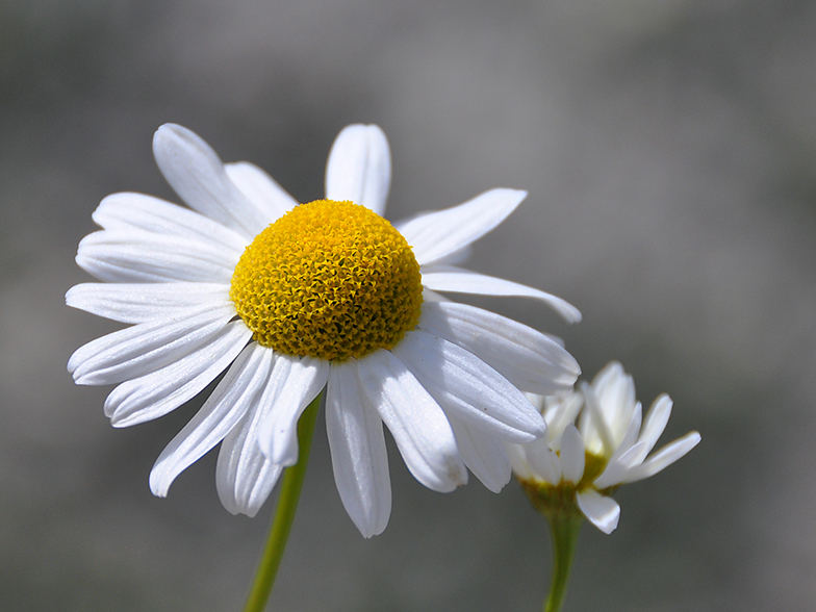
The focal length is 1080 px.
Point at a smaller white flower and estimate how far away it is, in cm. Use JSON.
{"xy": [595, 447], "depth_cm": 7.5}
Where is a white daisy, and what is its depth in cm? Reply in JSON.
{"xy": [311, 328], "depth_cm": 6.5}
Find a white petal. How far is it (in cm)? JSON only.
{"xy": [357, 451], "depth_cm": 6.3}
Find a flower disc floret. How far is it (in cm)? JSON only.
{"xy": [328, 283], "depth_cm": 6.5}
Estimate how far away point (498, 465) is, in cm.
6.6
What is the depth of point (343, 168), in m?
0.081
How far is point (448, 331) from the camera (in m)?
0.068
